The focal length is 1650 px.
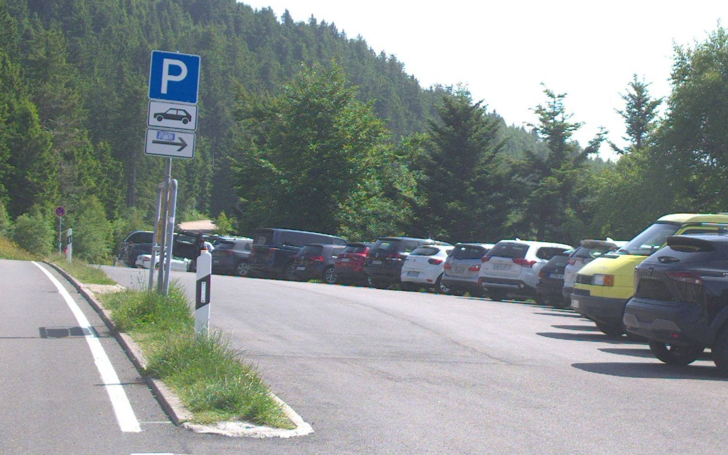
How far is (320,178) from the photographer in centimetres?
6985

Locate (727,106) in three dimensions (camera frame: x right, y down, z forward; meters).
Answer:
(10.10, -3.35, 45.65)

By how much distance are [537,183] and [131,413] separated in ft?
176

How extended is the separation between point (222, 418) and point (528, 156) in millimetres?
53813

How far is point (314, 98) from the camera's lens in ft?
235

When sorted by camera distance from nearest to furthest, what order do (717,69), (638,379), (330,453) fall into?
1. (330,453)
2. (638,379)
3. (717,69)

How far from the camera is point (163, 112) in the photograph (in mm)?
19737

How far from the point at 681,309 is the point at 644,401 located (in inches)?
130

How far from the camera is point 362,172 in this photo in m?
71.5

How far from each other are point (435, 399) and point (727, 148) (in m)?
33.1

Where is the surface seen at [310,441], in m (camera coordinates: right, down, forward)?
(-0.36, 1.43, 11.09)

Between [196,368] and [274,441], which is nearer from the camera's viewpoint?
[274,441]

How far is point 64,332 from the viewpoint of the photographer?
19.8 m

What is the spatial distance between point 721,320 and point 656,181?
31.7 meters

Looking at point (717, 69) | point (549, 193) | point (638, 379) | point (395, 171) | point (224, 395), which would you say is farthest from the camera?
point (395, 171)

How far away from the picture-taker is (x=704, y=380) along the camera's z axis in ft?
58.2

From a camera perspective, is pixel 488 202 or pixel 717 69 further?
pixel 488 202

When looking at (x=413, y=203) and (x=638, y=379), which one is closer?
(x=638, y=379)

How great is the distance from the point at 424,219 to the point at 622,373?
4606 centimetres

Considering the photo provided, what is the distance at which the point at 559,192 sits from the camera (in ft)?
203

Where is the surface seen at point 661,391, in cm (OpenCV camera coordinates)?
(292, 160, 1613)

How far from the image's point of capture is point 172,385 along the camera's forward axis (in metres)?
13.9

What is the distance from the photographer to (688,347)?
18.3 m
